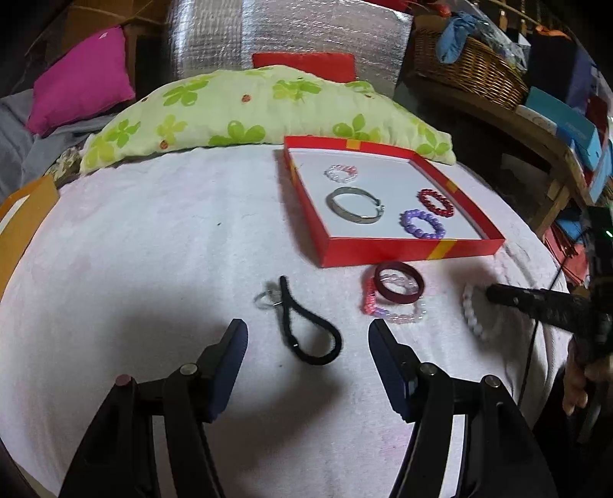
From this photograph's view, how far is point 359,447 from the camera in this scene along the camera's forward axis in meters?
0.107

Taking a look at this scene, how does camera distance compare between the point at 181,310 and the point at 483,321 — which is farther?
the point at 483,321

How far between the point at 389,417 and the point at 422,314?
9.0 centimetres

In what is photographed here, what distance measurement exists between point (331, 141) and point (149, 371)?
407 millimetres

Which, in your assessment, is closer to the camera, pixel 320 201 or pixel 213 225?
pixel 213 225

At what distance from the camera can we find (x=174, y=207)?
0.236m

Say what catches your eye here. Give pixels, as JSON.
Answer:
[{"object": "blue boxes", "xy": [579, 126]}]

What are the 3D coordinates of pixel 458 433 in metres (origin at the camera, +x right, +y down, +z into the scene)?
(0.110, 0.123, 0.108)

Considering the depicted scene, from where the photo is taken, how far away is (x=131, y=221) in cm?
21.2

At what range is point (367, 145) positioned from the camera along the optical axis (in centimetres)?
38.6

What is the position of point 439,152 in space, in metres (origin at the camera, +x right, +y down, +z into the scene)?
(0.335, -0.278, 0.477)

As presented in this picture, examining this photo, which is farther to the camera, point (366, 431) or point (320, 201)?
point (320, 201)

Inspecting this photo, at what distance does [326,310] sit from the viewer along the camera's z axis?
171 mm

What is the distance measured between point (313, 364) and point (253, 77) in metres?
0.530

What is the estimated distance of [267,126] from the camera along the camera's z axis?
0.371 m

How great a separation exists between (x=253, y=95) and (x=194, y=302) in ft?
1.299

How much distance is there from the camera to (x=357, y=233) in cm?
22.9

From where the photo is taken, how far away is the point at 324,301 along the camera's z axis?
177 millimetres
